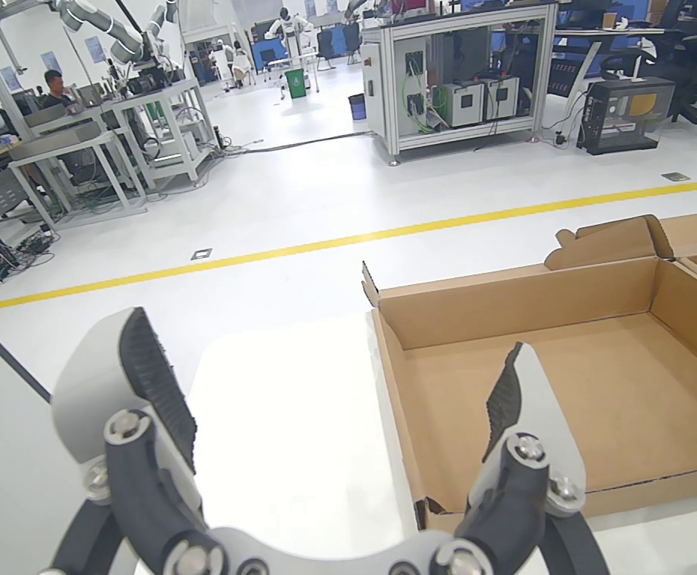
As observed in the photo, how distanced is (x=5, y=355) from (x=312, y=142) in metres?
3.943

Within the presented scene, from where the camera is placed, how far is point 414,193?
2.520 metres

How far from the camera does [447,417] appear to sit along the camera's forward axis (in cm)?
33.4

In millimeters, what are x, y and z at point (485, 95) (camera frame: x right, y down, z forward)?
(1031, -1446, 2881)

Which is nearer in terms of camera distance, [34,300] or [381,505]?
[381,505]

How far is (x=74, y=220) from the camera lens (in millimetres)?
3145

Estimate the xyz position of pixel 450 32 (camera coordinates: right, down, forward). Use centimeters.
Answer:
(80.1, -199.9, 299.4)

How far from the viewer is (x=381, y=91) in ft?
9.354

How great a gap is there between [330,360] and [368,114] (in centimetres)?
334.5

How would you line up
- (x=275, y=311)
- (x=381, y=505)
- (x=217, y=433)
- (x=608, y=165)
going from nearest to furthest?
(x=381, y=505) → (x=217, y=433) → (x=275, y=311) → (x=608, y=165)

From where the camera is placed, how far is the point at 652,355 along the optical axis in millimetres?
362

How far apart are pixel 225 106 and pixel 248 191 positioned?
3.917 meters

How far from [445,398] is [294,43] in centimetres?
758.0

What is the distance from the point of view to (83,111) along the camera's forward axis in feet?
10.490

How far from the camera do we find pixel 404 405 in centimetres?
28.3

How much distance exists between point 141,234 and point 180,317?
1.320m

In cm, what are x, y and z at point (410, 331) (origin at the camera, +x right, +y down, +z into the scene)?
(7.1, 5.1, 41.2)

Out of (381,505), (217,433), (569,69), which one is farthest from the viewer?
(569,69)

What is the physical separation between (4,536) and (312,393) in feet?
1.465

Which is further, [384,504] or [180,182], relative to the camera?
[180,182]

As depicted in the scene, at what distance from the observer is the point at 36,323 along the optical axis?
1.890m

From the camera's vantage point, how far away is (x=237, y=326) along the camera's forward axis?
163.1cm

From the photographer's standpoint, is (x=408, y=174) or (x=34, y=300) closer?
(x=34, y=300)
